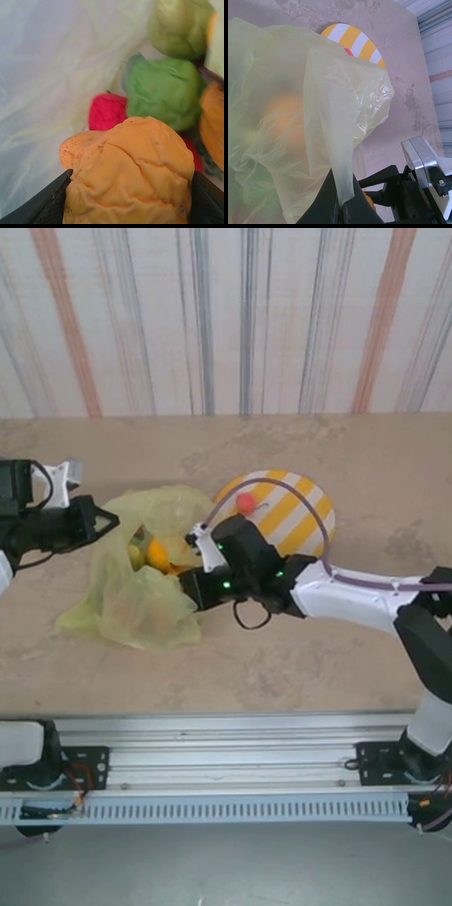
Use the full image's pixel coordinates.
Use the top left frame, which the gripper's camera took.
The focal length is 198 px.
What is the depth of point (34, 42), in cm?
36.3
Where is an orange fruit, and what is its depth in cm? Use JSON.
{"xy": [129, 181], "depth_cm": 7.1}
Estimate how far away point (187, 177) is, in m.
0.083
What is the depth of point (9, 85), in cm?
36.7
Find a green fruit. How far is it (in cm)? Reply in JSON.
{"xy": [164, 93], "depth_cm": 14.6}
